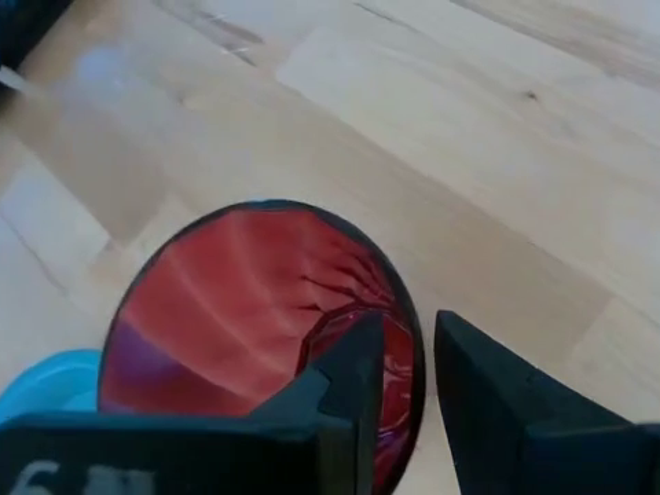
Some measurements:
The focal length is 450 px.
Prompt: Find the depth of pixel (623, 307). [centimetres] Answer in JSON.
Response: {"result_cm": 17.6}

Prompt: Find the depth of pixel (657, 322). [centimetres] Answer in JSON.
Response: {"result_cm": 16.9}

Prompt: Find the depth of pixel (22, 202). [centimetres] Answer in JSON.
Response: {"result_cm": 35.7}

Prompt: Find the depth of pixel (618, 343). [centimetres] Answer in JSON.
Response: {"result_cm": 17.3}

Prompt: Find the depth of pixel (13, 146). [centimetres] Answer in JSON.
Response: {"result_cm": 37.9}

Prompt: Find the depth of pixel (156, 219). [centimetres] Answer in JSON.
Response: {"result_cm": 29.7}

